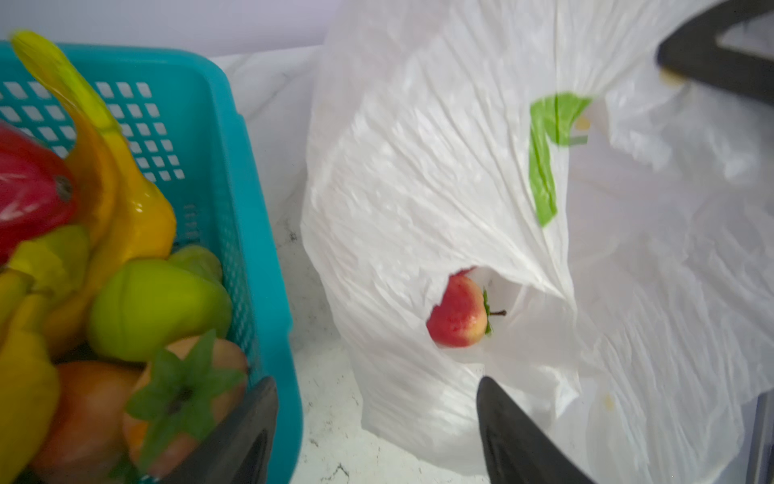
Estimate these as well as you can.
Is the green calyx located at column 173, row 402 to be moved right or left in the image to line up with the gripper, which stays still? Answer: right
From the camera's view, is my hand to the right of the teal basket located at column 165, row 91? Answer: yes
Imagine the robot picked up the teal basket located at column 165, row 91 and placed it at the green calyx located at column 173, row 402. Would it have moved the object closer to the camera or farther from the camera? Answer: closer
